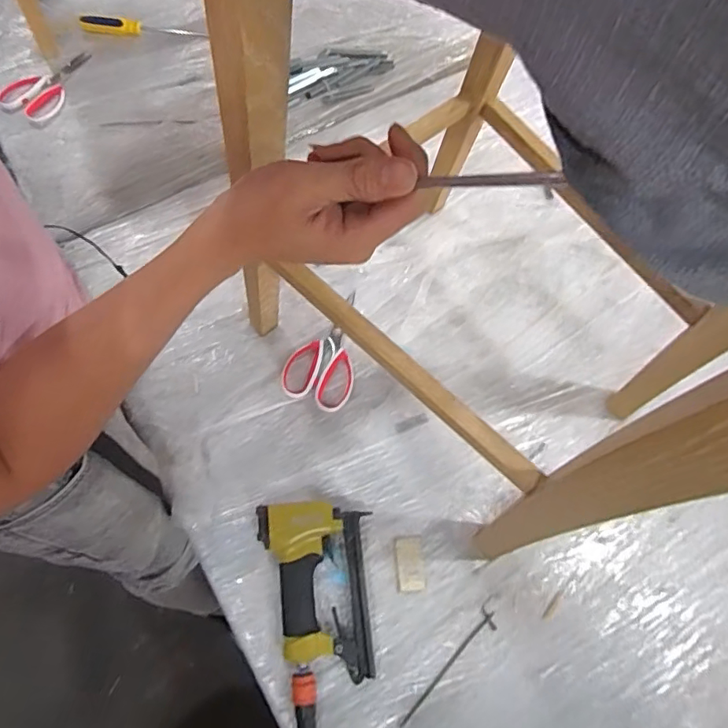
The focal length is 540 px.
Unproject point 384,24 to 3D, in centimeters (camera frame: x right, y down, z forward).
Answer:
(3.7, -67.4, 100.5)

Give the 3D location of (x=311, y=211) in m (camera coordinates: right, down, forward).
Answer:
(-0.030, -0.083, 0.280)

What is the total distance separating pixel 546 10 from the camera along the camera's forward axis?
0.166 m

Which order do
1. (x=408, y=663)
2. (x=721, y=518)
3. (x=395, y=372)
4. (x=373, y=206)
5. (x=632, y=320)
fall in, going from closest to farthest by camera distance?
(x=373, y=206)
(x=395, y=372)
(x=408, y=663)
(x=721, y=518)
(x=632, y=320)

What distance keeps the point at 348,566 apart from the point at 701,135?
62.3cm

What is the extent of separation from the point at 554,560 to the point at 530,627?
0.278 ft

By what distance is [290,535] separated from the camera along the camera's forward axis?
0.661m

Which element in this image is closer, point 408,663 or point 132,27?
point 408,663

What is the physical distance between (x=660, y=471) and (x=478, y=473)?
416mm

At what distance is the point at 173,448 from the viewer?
699mm

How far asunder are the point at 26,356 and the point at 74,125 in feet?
2.298

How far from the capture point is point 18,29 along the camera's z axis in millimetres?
916

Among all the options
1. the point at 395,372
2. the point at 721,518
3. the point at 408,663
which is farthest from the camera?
the point at 721,518

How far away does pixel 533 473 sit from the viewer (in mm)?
518

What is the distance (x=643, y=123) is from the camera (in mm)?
174

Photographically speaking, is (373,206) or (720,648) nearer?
(373,206)

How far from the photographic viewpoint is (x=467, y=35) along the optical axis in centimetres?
100.6

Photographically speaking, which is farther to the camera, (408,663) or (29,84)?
(29,84)

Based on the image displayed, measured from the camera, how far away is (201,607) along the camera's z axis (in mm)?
1034

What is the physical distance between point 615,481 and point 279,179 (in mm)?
301

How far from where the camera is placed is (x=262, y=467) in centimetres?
71.8

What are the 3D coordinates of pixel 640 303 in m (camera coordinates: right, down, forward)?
(0.424, -0.101, 0.865)

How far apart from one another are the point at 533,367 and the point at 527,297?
0.376ft
